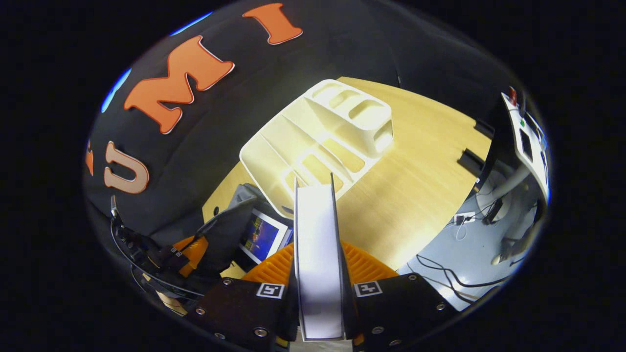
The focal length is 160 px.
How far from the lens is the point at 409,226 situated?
11.69 inches

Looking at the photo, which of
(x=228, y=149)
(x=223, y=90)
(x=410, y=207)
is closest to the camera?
(x=410, y=207)

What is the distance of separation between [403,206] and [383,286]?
316mm

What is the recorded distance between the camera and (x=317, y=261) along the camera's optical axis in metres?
0.10

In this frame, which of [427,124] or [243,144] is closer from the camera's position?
[427,124]

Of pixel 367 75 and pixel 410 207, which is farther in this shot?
pixel 367 75

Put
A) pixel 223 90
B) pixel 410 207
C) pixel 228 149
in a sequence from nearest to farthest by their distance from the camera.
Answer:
1. pixel 410 207
2. pixel 223 90
3. pixel 228 149

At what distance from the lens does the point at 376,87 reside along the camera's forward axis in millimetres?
510

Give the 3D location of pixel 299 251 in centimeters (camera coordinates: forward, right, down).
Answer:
(10.7, -1.0, 6.1)

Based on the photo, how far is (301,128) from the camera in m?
0.41

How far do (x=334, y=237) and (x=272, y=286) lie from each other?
0.06 m

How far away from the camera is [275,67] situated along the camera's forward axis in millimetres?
468

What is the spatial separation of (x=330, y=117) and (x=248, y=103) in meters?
0.39

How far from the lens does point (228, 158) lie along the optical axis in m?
0.67

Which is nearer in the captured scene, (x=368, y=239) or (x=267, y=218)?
(x=368, y=239)

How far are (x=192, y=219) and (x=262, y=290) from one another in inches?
40.27

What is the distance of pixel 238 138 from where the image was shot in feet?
2.07

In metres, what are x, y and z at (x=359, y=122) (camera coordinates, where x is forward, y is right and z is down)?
(0.308, 0.100, -0.140)

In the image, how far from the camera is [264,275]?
0.08m

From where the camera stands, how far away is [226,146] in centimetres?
61.6

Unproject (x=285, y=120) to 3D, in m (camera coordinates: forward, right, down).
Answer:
(0.399, -0.077, -0.185)

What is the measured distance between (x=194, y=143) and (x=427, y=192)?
2.660 ft

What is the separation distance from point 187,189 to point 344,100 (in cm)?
81.5
